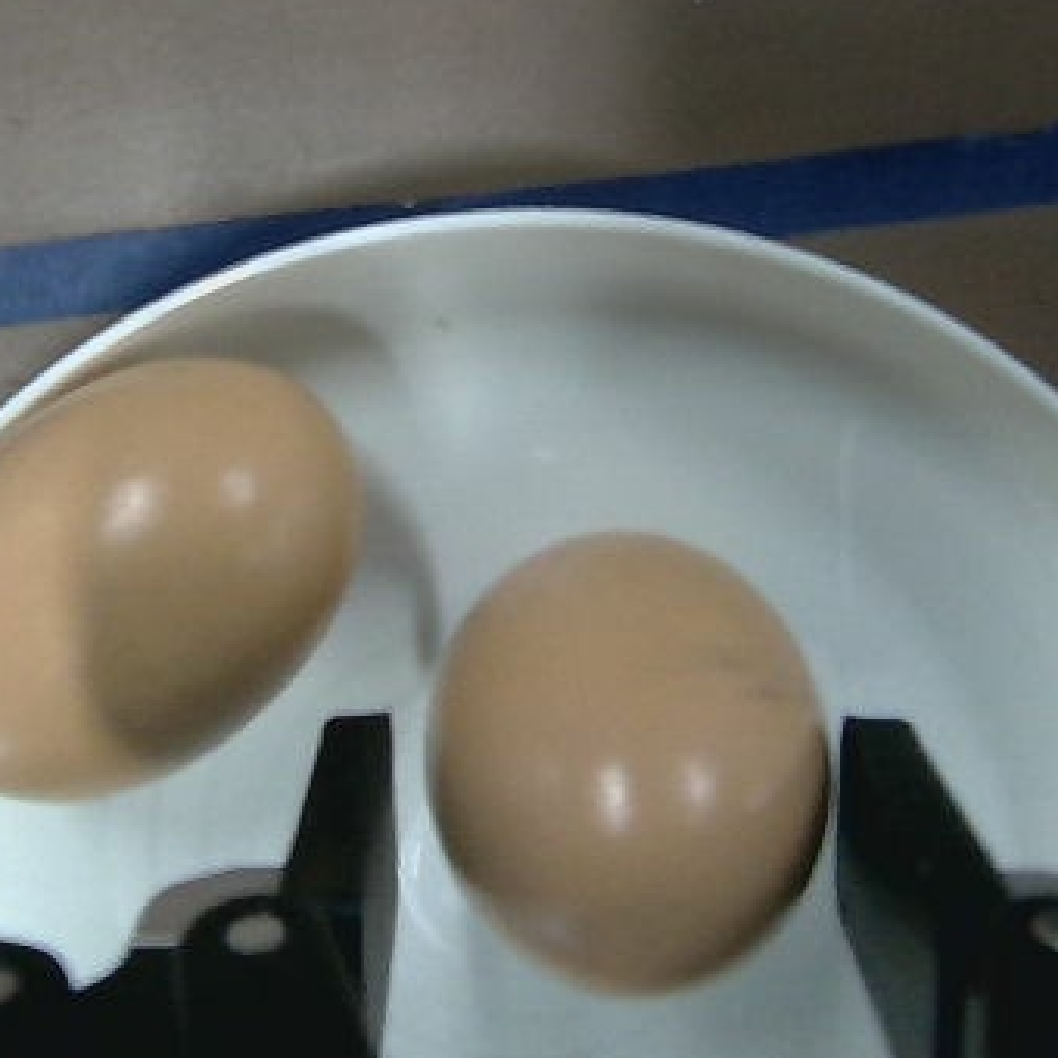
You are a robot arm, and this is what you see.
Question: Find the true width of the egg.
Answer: 4.0 centimetres

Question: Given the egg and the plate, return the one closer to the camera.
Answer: The egg

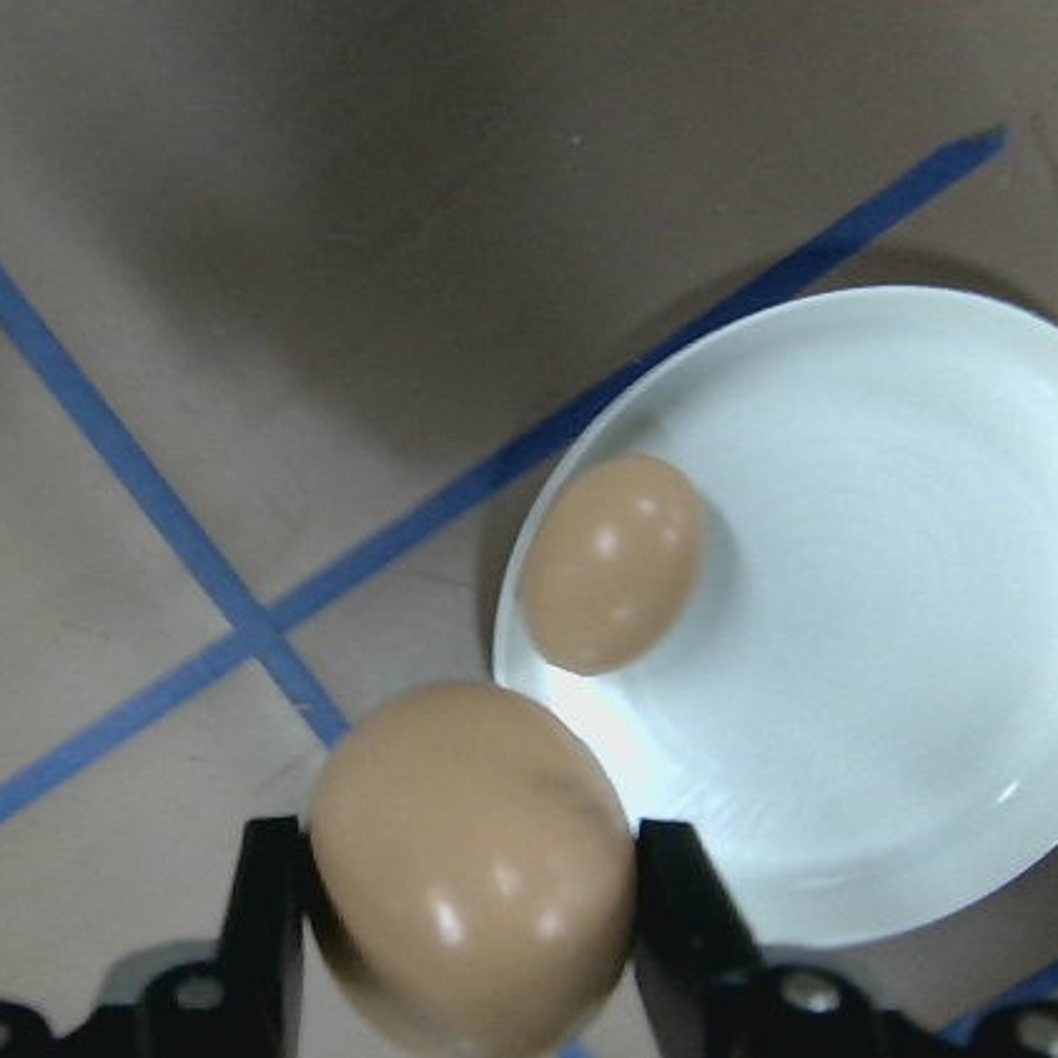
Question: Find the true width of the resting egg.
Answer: 4.3 centimetres

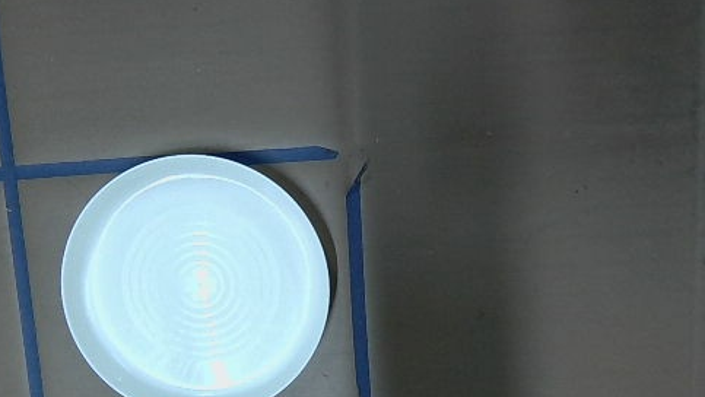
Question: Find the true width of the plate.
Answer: 18.7 centimetres

